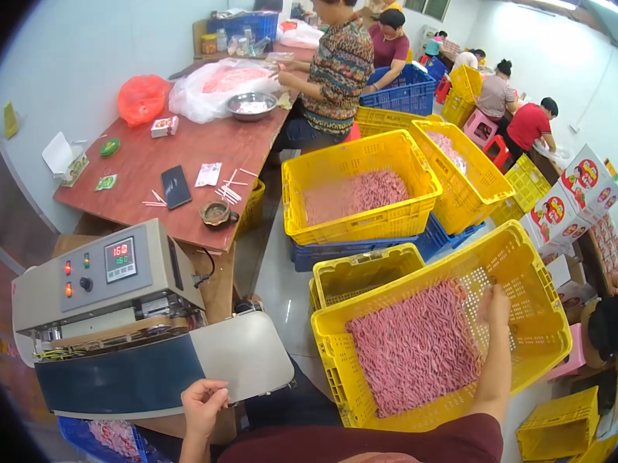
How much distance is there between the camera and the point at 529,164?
1.156 m

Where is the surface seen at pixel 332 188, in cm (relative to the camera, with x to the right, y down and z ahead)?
(12.0, -21.7, 117.6)

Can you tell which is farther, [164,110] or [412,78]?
[412,78]

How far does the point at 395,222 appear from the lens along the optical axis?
0.887 meters

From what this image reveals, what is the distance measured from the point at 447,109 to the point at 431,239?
255.4 centimetres

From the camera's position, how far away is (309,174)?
3.736 ft

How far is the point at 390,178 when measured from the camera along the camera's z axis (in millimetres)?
1100

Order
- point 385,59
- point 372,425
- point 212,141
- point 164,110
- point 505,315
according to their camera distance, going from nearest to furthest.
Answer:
point 505,315
point 372,425
point 212,141
point 164,110
point 385,59

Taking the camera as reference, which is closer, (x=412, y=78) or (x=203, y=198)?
(x=203, y=198)

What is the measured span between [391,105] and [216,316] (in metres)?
1.636

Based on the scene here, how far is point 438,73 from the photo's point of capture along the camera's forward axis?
3166mm

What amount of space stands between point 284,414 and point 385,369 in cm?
37.8

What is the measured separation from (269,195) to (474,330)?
1323mm

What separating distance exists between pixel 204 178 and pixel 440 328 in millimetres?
840

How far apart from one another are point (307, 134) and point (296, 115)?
22.9cm

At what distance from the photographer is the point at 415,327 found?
0.637 meters

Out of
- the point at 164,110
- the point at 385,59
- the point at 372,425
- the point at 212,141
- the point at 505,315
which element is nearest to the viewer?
the point at 505,315

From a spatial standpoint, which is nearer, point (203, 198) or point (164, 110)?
point (203, 198)

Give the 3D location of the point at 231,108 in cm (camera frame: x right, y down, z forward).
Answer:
(-31.6, -48.5, 81.4)

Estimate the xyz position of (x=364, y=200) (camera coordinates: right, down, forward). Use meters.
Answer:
(0.260, -0.144, 1.089)

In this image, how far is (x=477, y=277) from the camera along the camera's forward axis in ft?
2.209

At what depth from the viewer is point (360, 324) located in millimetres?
707

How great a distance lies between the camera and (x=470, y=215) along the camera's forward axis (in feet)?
2.934
